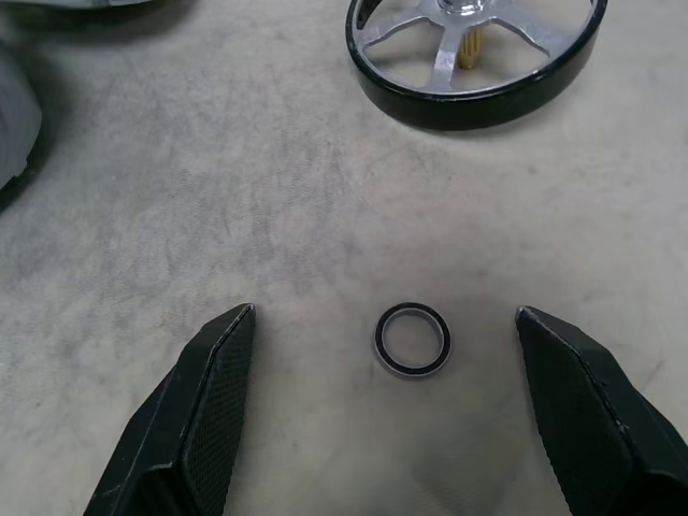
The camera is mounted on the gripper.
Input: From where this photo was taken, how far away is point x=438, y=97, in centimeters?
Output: I'd estimate 11.6 cm.
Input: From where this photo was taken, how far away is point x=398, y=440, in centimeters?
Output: I'd estimate 9.5 cm.
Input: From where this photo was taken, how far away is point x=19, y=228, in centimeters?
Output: I'd estimate 12.6 cm.
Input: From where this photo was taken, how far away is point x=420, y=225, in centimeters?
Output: I'd estimate 11.9 cm.
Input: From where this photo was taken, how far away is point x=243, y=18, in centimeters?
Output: I'd estimate 16.1 cm.
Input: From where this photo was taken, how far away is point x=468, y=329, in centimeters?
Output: I'd estimate 10.5 cm.
